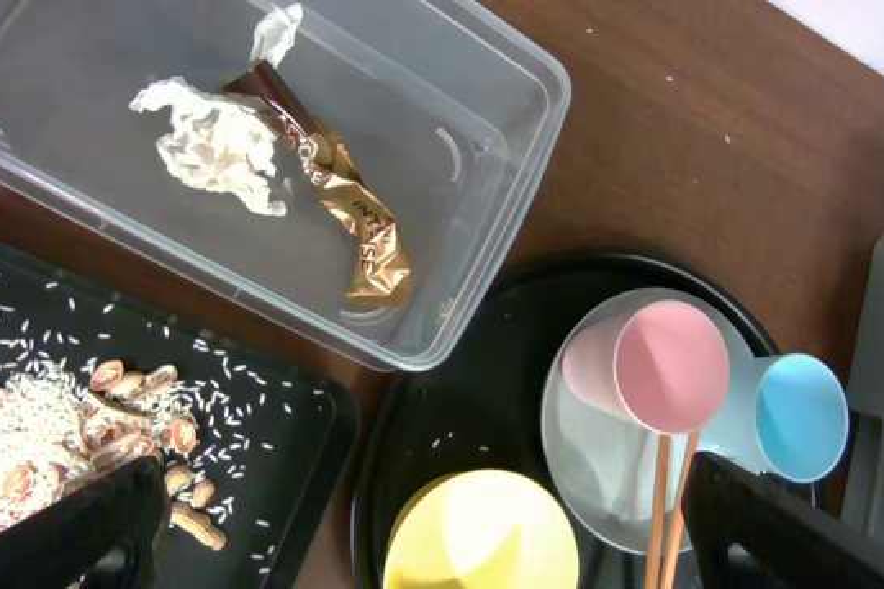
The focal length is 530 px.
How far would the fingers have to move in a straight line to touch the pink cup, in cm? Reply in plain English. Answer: Straight-line range from the fingertips to the pink cup: 26.1 cm.
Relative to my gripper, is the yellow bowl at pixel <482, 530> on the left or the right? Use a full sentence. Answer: Aligning the TCP with the yellow bowl requires a shift to the right.
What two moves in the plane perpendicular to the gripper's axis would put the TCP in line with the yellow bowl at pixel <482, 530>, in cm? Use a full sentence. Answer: The alignment correction needed for the yellow bowl at pixel <482, 530> in gripper coordinates is 3.5 cm to the right and 22.2 cm down.
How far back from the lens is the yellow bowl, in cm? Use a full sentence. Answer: Relative to the camera, the yellow bowl sits at a depth of 35.0 cm.
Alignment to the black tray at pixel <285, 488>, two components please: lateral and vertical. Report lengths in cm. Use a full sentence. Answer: Getting the TCP in line with the black tray at pixel <285, 488> takes 8.8 cm to the left and 17.8 cm down.
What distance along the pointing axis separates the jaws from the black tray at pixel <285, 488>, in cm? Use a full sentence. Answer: Looking down the gripper's axis, the fingertips are behind the black tray at pixel <285, 488> by 17.0 cm.
